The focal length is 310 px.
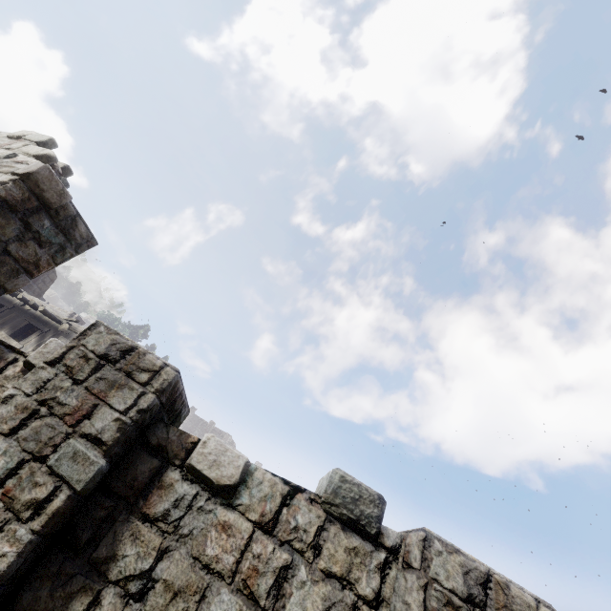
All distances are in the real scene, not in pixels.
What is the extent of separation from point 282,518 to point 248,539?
36cm

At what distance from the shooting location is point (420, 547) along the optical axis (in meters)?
2.85

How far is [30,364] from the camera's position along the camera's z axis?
360cm

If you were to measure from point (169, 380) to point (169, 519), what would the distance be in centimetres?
133

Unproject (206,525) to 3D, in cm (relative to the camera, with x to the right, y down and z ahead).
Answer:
(-96, 214, 297)

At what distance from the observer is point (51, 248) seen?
4672mm

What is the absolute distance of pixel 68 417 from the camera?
3002 millimetres

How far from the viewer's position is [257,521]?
306cm

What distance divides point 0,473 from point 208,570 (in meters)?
2.00

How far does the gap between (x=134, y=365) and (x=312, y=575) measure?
280 centimetres

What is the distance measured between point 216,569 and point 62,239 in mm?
4970

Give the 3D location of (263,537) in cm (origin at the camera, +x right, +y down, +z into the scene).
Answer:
(-41, 227, 300)

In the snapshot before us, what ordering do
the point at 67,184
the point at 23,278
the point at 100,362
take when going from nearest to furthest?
the point at 100,362 < the point at 23,278 < the point at 67,184

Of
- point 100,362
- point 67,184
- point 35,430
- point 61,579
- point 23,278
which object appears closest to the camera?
point 61,579

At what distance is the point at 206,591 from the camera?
8.80 ft

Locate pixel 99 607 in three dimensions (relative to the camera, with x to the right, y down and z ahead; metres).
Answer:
(-1.69, 2.49, 2.51)

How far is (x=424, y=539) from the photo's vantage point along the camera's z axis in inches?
113

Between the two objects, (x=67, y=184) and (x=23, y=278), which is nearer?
(x=23, y=278)

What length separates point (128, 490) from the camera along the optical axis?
304 centimetres

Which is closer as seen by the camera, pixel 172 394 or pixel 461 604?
pixel 461 604

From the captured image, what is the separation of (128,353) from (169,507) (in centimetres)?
168

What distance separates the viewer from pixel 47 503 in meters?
2.56

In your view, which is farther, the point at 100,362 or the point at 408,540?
the point at 100,362
